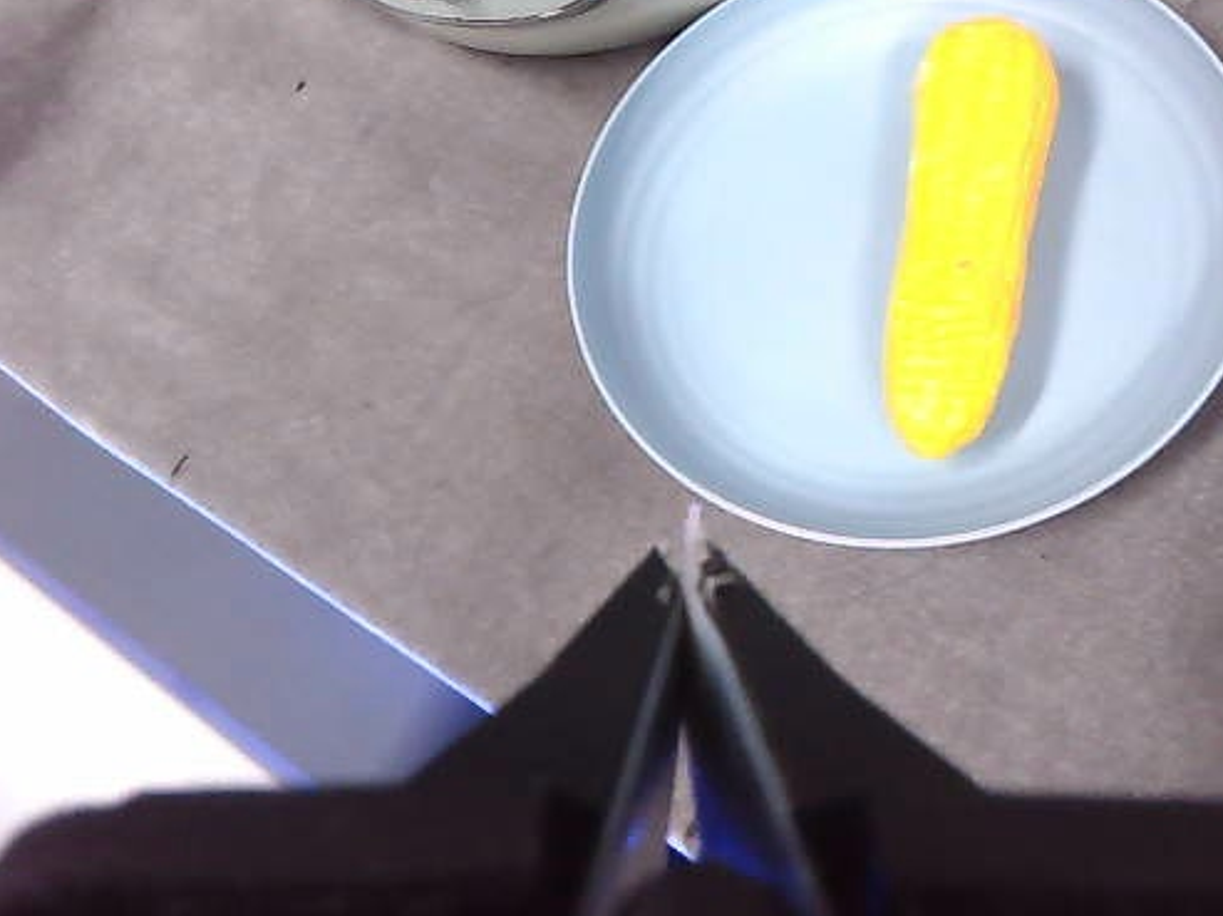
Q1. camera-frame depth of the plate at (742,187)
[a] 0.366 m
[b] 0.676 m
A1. a

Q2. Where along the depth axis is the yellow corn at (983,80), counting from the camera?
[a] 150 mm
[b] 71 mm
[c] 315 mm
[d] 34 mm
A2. c

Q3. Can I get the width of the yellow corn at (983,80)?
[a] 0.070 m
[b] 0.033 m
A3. b

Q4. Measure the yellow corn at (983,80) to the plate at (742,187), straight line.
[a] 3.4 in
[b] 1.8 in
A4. a

